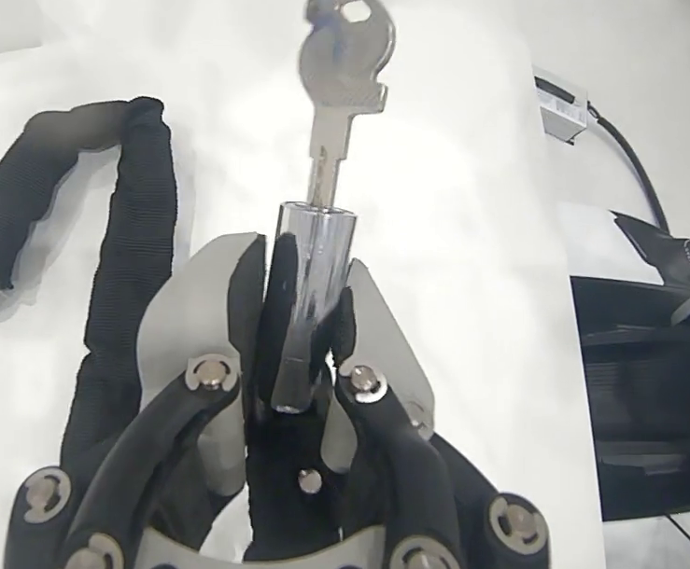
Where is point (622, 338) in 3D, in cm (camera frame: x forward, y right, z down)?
(67.3, 37.5, 7.3)

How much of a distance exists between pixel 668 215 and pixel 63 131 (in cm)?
158.4

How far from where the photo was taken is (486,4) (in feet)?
1.11

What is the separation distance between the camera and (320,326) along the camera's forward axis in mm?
105

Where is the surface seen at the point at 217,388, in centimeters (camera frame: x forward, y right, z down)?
(8.1, -2.4, 1.9)

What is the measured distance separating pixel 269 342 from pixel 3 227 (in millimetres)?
136

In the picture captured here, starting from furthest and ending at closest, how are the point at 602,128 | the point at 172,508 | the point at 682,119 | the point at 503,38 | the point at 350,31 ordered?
the point at 682,119 > the point at 602,128 > the point at 503,38 > the point at 350,31 > the point at 172,508

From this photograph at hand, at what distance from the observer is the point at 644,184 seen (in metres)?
1.36

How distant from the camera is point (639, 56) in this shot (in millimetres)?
1606

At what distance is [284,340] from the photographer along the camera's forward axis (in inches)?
4.12

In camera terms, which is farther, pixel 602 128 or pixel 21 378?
pixel 602 128

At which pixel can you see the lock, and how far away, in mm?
(314,223), 101 mm

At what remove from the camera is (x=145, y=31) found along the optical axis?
229 mm

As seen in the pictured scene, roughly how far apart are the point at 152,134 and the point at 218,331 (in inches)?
5.61

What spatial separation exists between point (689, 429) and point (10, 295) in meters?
0.73

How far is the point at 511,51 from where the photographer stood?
1.091 ft

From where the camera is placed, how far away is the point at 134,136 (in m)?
0.19

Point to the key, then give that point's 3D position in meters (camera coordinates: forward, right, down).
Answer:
(347,50), at (0.095, 0.001, -0.050)

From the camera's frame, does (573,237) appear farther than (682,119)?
No
